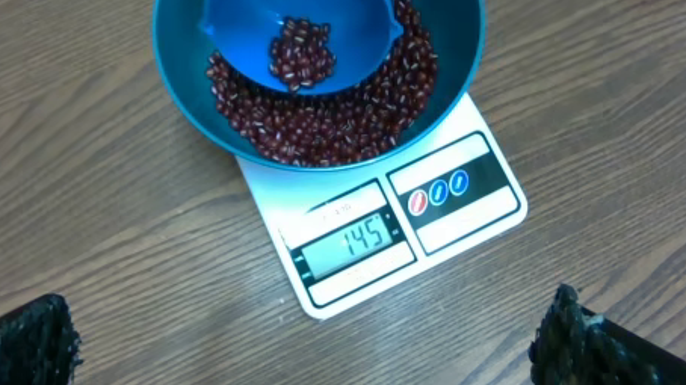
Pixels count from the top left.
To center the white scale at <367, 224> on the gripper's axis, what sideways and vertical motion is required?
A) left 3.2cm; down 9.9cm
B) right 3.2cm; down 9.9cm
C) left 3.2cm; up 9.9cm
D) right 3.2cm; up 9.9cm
B
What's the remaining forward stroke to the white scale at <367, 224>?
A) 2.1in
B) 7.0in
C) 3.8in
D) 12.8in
B
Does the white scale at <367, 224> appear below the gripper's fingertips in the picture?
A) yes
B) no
B
